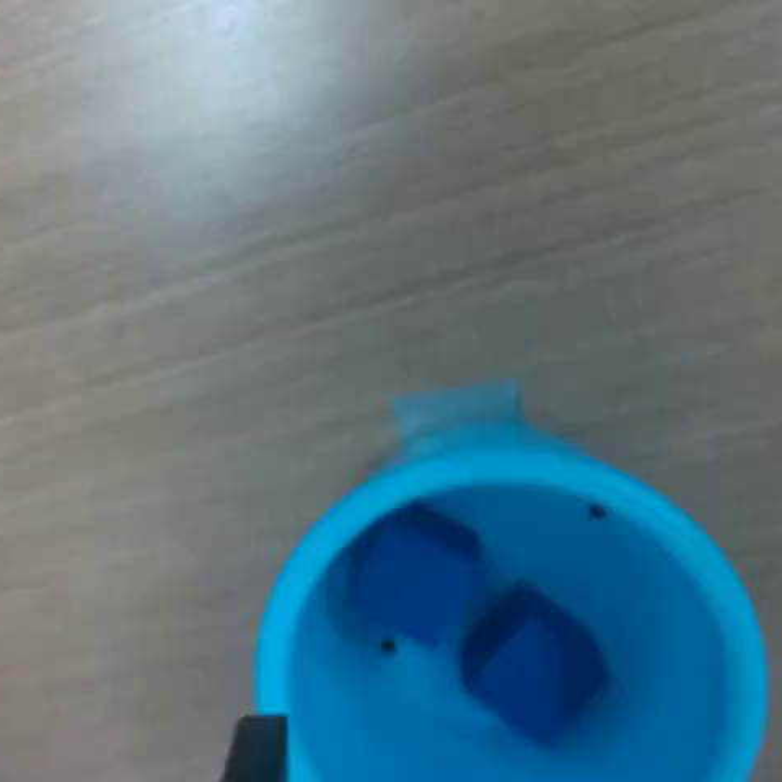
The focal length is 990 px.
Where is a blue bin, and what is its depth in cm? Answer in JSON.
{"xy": [380, 707], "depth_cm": 25.7}
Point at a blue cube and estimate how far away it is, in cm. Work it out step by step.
Location: (417, 571)
Endpoints: (388, 630), (444, 518)
Apparent size = sqrt((444 - 388)^2 + (630 - 518)^2) = 125 px
Physical size ≈ 3.2 cm
Depth = focal length * physical size / apparent size = 990 * 3.2 / 125 = 25.3 cm
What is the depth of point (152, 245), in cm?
26.1
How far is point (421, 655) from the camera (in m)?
0.269
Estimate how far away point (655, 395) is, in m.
0.257
